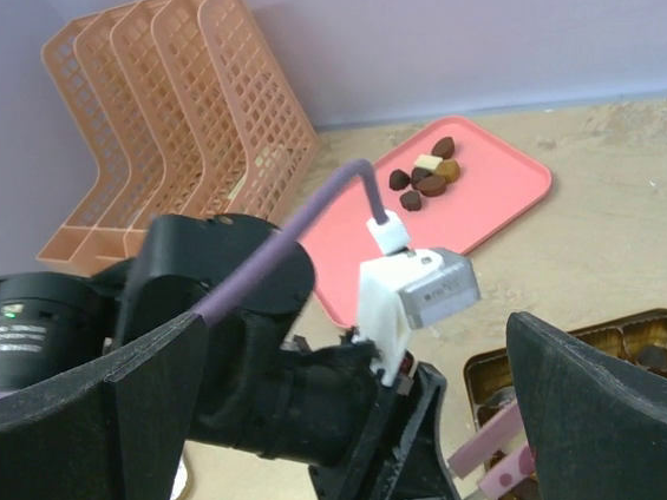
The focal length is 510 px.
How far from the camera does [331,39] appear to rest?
2.409ft

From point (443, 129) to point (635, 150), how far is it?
0.25m

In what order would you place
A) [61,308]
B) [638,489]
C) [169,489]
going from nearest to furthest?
[638,489] → [169,489] → [61,308]

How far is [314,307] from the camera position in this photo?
613 millimetres

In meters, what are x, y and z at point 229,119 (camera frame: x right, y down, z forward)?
(-0.166, -0.209, 0.843)

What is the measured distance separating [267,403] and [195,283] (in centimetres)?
8.4

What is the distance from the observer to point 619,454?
3.20 inches

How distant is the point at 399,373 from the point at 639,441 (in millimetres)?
189

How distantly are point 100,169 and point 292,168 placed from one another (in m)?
0.32

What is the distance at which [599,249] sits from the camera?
19.91 inches

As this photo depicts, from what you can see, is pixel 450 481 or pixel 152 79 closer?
pixel 450 481

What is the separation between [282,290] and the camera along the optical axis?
0.671 feet

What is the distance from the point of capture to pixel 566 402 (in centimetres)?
10.3

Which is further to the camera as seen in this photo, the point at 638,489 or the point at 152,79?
the point at 152,79

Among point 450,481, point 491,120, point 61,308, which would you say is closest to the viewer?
point 61,308

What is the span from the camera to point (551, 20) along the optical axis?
1.993 ft

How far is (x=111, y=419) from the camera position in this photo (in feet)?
0.31

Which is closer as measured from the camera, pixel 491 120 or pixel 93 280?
pixel 93 280

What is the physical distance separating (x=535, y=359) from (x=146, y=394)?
0.09 m

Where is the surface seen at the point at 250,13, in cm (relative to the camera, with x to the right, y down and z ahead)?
(-10.7, -30.9, 68.7)

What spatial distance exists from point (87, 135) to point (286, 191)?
1.105 feet

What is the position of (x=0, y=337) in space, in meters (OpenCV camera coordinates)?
(-0.136, 0.036, 0.214)

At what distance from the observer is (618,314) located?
1.499 feet
